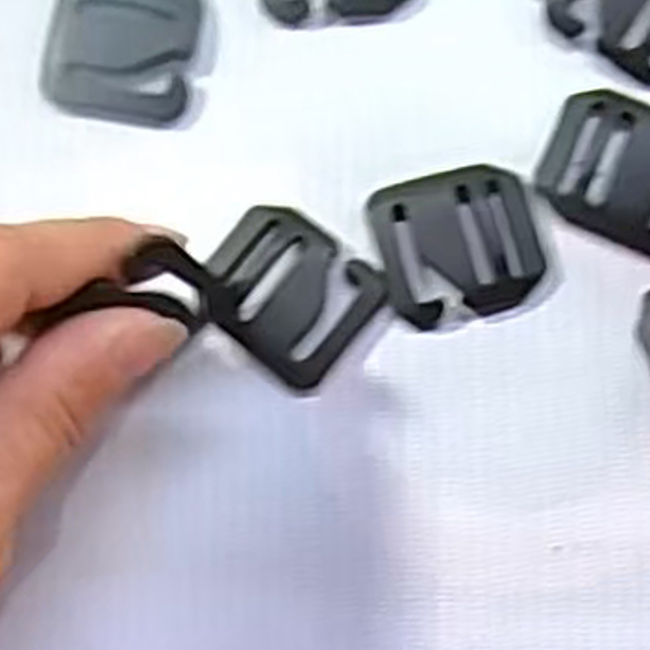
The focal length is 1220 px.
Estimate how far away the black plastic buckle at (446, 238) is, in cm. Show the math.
Opposite edges: (382, 269), (538, 223)
Physical size ~ 3.5 cm
Apparent size = sqrt((538 - 382)**2 + (269 - 223)**2) = 163 px
Distance = focal length * physical size / apparent size = 1220 * 3.5 / 163 = 26.2 cm
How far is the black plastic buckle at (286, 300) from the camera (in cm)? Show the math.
Opposite edges: (222, 241), (352, 347)
Physical size ~ 3.5 cm
Apparent size = sqrt((352 - 222)**2 + (347 - 241)**2) = 168 px
Distance = focal length * physical size / apparent size = 1220 * 3.5 / 168 = 25.4 cm
